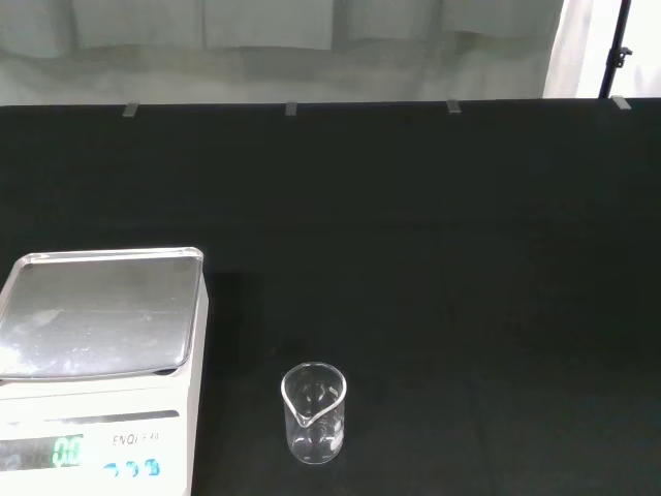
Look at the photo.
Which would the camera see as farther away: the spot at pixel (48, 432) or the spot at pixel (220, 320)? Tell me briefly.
Farther: the spot at pixel (220, 320)

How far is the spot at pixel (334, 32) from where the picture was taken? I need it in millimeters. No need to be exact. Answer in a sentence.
It's 1034 millimetres away.

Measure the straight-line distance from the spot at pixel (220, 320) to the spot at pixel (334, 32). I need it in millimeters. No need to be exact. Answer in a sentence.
The distance is about 576 millimetres.

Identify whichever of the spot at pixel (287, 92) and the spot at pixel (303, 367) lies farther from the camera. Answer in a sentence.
The spot at pixel (287, 92) sits farther back.

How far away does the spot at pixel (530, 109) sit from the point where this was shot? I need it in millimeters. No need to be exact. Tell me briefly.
Depth: 1027 millimetres.

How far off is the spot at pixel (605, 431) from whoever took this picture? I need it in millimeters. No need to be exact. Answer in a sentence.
I'd say 572 millimetres.

